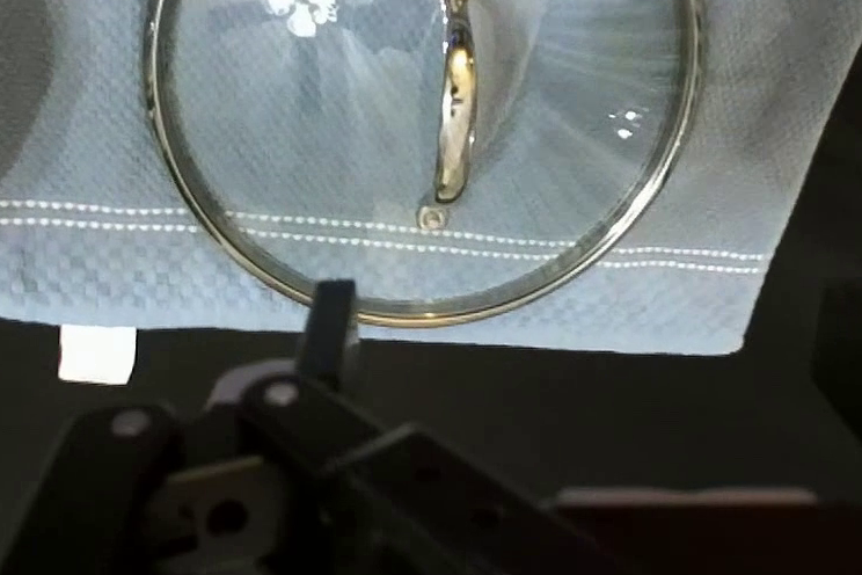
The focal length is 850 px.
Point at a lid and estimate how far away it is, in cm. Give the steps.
Position in the image: (425, 29)
Endpoints: (147, 69), (698, 69)
Span in the image = 698 − 147 = 551 px
True span ≈ 25.7 cm
Depth = focal length × true span ÷ span in the image = 850 × 25.7 ÷ 551 = 39.6 cm
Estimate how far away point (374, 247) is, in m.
0.432
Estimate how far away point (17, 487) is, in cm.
46.5
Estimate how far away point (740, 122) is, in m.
0.438
